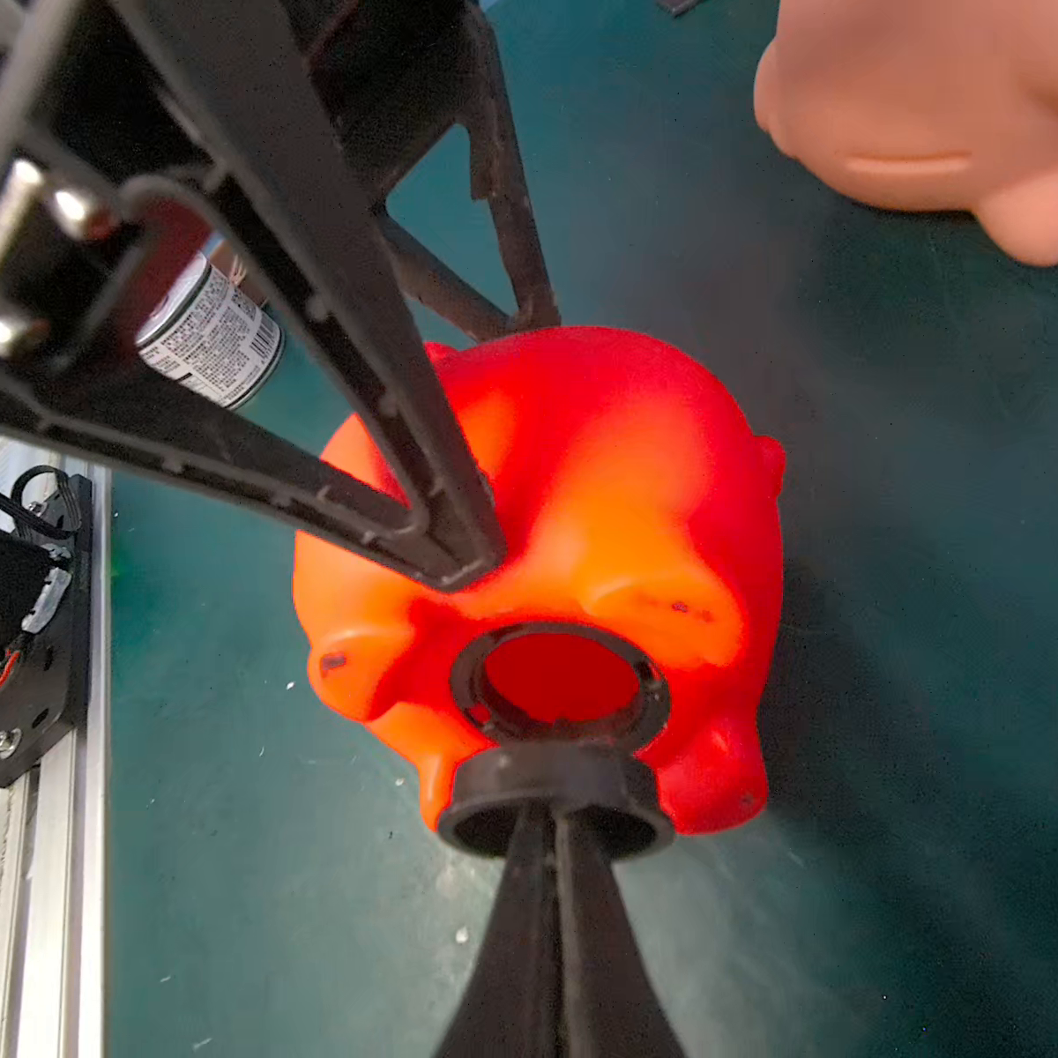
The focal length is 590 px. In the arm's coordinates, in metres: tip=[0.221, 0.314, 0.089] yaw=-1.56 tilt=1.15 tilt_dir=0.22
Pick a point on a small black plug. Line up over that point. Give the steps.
Small black plug: pixel (556, 796)
Going straight down, the gripper lands at: (663, 894)
Offset right in the image ≈ 0.007 m (measured in the arm's xy plane; from this camera angle, the point appears left of the landing spot)
Offset up in the image ≈ 0.004 m
Image right, in the arm's axes = (cos(yaw), sin(yaw)) = (cos(-1.56), sin(-1.56)) = (0.011, -1.000)
Image up, in the arm's axes = (-sin(yaw), cos(yaw)) = (1.000, 0.011)
Move = offset right × image right + offset up × image up = 0.007 × (0.011, -1.000) + 0.004 × (1.000, 0.011) = (0.004, -0.007) m
New position = tip + move = (0.221, 0.314) + (0.004, -0.007) = (0.225, 0.307) m
Length of the move = √(0.004² + (-0.007)²) = 0.008 m
Lined up to begin with (within 0.02 m)? 0.008 < 0.02, so yes
